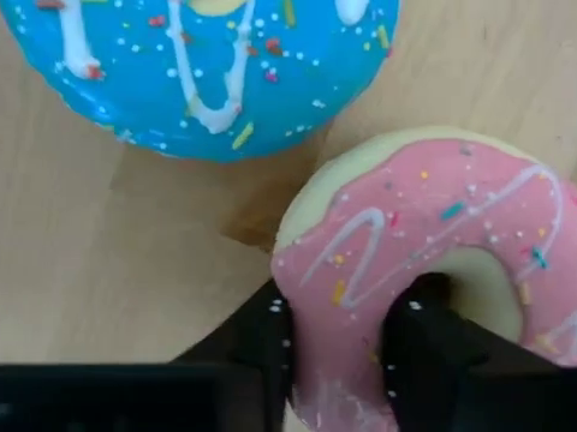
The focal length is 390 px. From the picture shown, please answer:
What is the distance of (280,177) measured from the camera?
10.4cm

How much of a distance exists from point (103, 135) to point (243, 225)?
0.043 meters

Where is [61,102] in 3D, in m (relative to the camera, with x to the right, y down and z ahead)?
(-0.058, -0.029, 0.099)

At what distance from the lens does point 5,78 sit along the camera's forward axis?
0.098 m

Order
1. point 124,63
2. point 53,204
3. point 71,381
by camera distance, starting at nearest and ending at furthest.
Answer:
1. point 71,381
2. point 124,63
3. point 53,204

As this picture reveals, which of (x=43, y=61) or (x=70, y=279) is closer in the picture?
(x=43, y=61)

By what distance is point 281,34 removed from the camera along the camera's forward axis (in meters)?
0.071

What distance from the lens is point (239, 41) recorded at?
7.1 centimetres

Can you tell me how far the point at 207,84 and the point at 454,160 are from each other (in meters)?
0.049

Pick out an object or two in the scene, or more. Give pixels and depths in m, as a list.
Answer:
- pink donut (448, 258): 0.077 m

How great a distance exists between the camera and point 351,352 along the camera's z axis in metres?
0.079

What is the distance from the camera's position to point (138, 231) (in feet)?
0.345

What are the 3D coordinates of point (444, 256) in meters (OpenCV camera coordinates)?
(0.031, 0.008, 0.076)

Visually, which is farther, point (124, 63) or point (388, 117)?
point (388, 117)

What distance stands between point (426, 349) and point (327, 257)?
0.079 ft

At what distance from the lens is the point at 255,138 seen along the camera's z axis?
7.8cm

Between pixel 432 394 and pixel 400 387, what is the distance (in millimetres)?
15

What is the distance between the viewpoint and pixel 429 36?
3.96 inches
